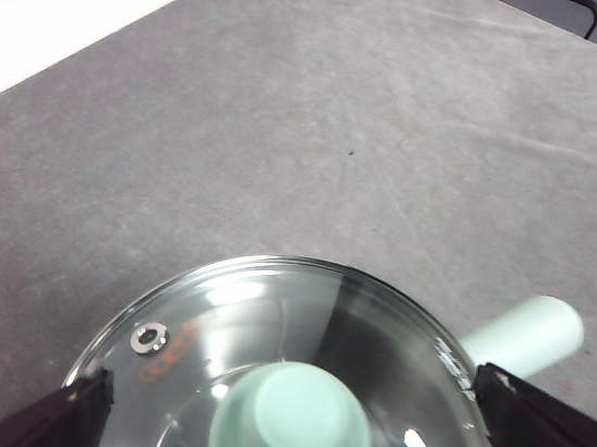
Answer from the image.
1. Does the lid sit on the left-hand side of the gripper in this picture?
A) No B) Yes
B) Yes
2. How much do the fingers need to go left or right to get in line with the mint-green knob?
Left 2 millimetres
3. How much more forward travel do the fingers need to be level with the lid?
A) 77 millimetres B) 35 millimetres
A) 77 millimetres
